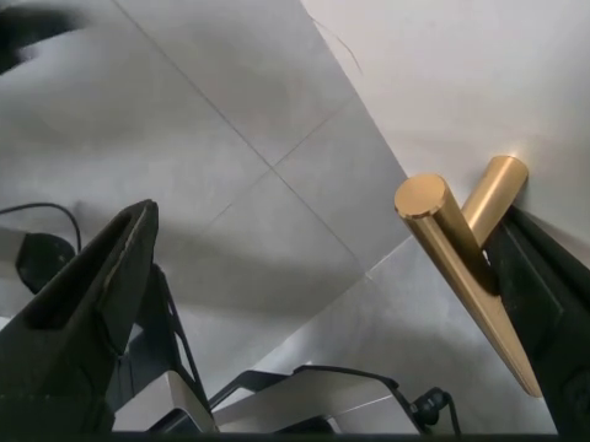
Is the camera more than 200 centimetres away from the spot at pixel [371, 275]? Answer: No.
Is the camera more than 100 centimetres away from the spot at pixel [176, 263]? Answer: No.
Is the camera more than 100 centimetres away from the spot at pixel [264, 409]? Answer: No.
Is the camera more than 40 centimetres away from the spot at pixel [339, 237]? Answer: Yes.
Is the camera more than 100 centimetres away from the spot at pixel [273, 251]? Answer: No.
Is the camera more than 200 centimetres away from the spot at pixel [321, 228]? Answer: No.
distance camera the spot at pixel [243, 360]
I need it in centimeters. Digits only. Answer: 102.2
